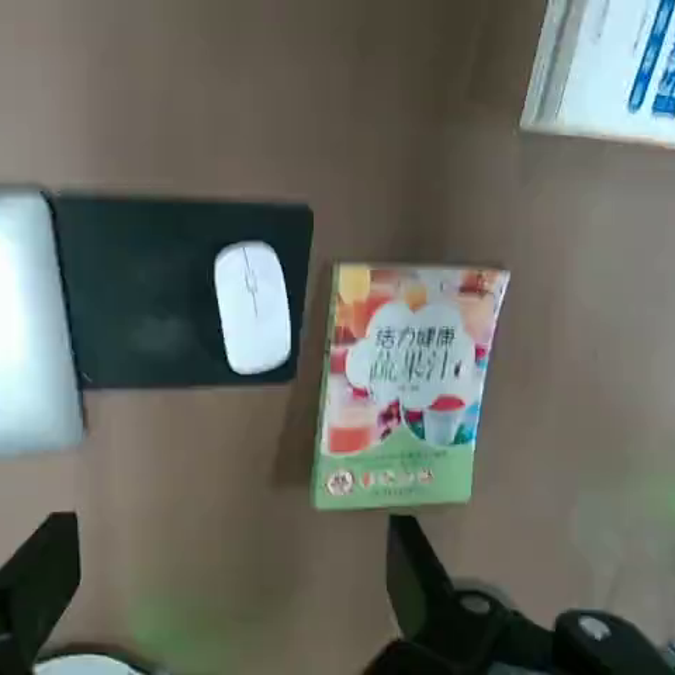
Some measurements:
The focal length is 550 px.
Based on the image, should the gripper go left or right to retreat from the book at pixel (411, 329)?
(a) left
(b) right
a
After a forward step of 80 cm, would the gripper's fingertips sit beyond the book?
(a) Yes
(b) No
a
